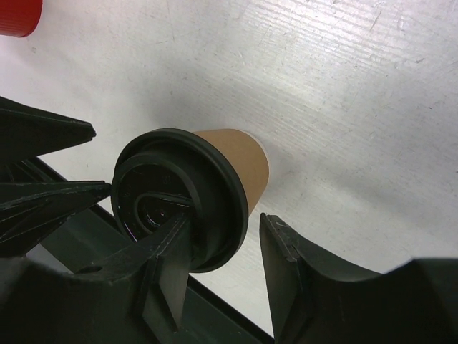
(1) Which lies nearer to the arm's fingertips, the plain red cup or the black lid?
A. the black lid
B. the plain red cup
Solution: A
